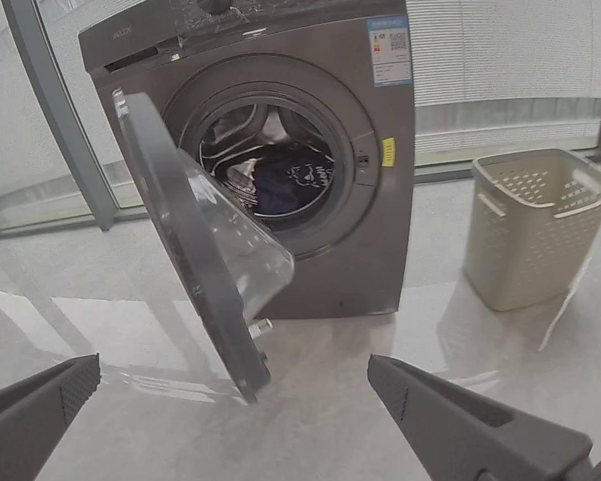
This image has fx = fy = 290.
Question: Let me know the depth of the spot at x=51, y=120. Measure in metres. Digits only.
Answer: 0.983

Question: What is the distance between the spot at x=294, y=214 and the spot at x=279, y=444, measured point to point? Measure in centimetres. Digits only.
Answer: 52.4

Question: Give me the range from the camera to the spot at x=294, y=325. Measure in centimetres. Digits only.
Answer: 83.3

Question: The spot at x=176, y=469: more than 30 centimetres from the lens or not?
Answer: yes

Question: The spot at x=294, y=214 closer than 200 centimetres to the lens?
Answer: yes

